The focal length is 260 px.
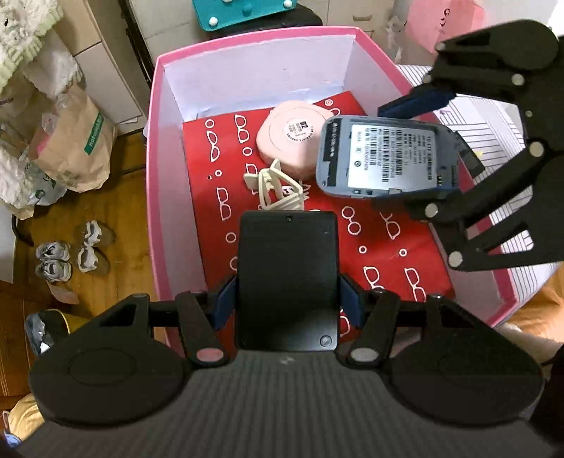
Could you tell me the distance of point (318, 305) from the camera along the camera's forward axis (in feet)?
0.467

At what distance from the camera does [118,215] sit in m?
0.960

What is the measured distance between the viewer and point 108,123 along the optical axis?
2.729ft

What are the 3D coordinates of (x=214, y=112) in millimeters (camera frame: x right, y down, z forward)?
(-78, -118, 272)

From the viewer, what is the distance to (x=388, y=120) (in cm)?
16.3

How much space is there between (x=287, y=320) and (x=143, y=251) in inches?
37.44

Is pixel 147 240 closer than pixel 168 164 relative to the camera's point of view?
No

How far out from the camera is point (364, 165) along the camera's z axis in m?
0.162

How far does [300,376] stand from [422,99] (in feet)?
0.519

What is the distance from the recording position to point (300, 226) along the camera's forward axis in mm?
160

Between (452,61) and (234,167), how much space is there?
0.694 ft

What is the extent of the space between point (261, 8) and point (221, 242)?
0.721 meters

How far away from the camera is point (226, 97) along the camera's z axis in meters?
0.262

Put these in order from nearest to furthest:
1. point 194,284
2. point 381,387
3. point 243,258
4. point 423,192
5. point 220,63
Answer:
point 381,387, point 423,192, point 243,258, point 194,284, point 220,63

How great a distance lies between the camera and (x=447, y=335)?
0.060 m

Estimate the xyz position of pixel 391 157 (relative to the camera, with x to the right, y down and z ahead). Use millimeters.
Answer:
(70, -39, 160)

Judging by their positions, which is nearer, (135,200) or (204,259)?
(204,259)

